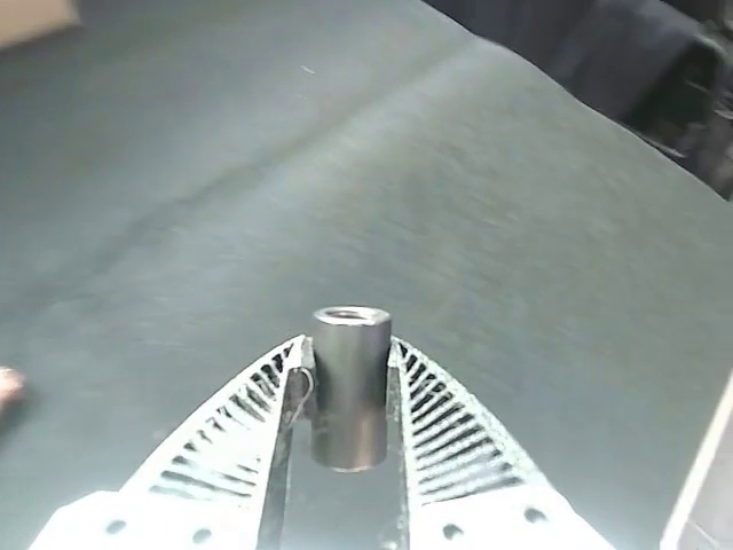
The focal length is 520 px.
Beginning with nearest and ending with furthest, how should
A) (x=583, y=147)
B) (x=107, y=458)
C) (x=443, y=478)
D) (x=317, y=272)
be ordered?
1. (x=443, y=478)
2. (x=107, y=458)
3. (x=317, y=272)
4. (x=583, y=147)

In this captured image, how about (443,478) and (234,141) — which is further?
(234,141)

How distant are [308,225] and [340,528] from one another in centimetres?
17.3

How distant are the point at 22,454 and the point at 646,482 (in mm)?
300

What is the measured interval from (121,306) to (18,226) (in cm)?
7.9

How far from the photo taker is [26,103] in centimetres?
34.0

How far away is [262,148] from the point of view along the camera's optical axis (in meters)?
0.359

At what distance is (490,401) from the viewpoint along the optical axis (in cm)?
28.1

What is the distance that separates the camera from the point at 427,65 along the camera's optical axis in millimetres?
453

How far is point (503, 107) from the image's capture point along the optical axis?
439 mm

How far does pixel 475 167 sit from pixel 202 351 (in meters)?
0.239

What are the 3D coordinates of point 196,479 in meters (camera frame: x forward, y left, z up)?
(0.085, 0.027, -0.035)

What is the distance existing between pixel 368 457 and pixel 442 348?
17.6cm

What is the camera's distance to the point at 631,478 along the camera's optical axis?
272mm

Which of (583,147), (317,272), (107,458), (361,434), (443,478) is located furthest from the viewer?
(583,147)

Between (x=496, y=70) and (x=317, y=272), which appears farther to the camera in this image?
(x=496, y=70)

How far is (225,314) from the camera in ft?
0.921

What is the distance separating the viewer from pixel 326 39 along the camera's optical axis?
0.447 metres

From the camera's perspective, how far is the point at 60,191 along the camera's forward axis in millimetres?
307

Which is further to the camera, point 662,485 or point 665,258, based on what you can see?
point 665,258

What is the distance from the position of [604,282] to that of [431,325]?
0.439 feet

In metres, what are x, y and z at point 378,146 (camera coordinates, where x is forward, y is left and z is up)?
(0.383, -0.013, 0.089)

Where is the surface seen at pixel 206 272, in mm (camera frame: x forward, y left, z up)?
(294, 87, -3)
